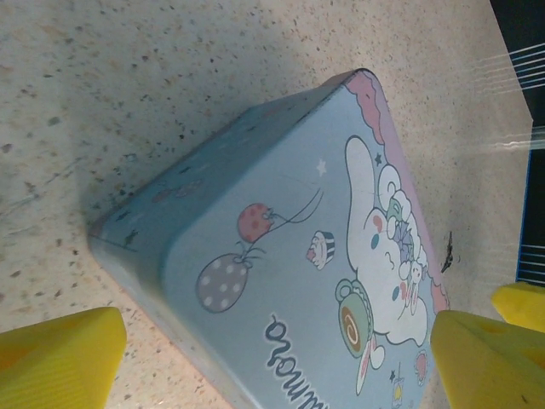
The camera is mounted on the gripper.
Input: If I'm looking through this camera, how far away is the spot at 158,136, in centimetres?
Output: 15.6 centimetres
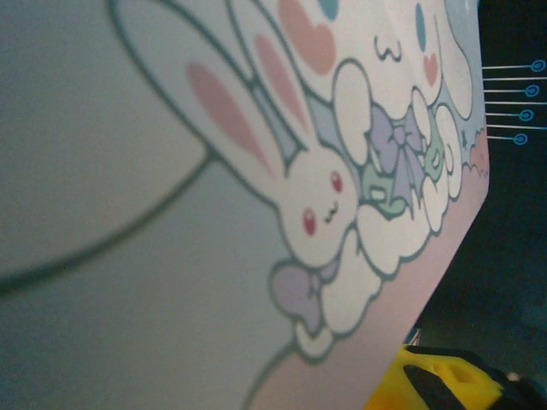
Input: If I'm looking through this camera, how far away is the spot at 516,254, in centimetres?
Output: 53.2 centimetres
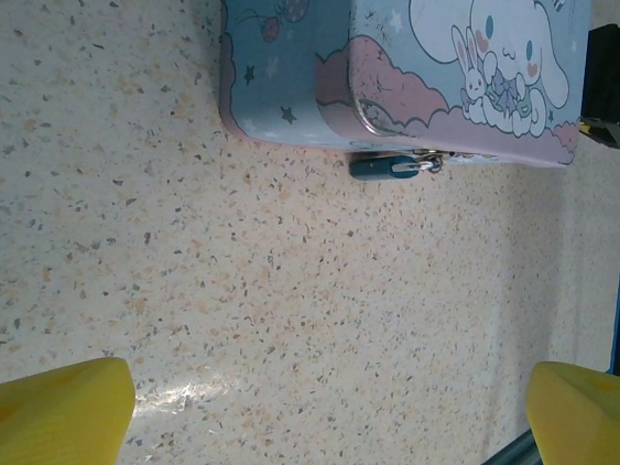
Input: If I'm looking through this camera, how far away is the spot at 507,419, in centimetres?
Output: 37.4 centimetres
